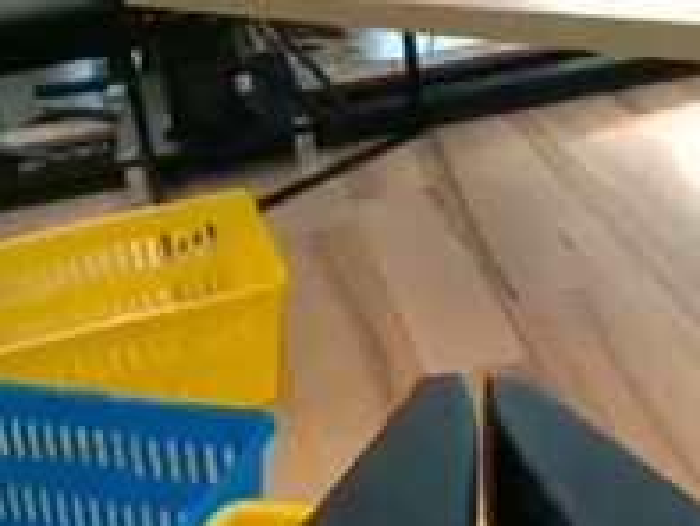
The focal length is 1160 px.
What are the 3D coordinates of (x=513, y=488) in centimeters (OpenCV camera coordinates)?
(1.3, 1.7, 8.9)

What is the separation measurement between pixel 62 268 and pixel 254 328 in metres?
0.124

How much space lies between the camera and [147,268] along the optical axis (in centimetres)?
52.5

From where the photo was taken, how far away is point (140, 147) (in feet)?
2.334

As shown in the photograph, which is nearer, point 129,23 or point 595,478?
point 595,478

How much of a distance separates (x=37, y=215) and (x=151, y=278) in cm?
20.5

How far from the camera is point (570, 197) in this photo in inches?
23.81

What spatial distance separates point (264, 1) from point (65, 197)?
0.296 metres

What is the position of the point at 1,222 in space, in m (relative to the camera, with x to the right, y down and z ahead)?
(-0.211, -0.025, 0.705)

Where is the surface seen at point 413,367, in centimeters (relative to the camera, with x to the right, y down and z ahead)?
(2.6, 4.2, 46.9)

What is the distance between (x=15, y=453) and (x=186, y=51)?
37.2 cm

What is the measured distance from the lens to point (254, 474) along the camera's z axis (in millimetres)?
345

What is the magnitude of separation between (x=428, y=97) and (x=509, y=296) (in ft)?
0.846

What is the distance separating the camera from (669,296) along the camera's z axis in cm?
48.8

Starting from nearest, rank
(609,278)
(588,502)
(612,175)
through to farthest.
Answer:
1. (588,502)
2. (609,278)
3. (612,175)

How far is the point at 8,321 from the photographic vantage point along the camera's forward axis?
1.695ft

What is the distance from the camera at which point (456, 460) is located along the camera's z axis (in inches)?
3.37

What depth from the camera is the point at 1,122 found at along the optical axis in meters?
0.918

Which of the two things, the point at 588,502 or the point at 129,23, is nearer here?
the point at 588,502

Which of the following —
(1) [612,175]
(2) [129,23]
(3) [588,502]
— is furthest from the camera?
(2) [129,23]

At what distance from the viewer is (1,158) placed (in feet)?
2.362

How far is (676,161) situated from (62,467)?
1.255 feet
